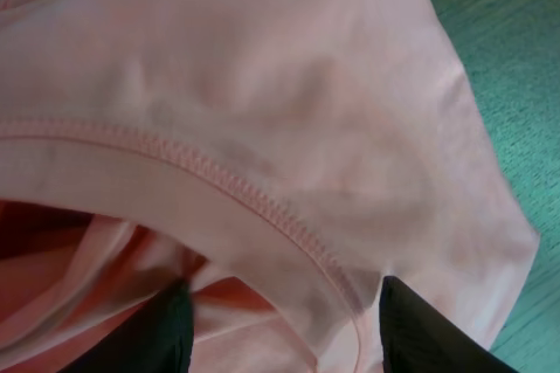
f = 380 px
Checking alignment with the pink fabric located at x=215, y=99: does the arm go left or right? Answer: left
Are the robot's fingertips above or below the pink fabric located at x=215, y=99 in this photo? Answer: below
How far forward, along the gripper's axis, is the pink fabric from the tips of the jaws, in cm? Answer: 1.8
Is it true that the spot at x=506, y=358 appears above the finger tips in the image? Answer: no
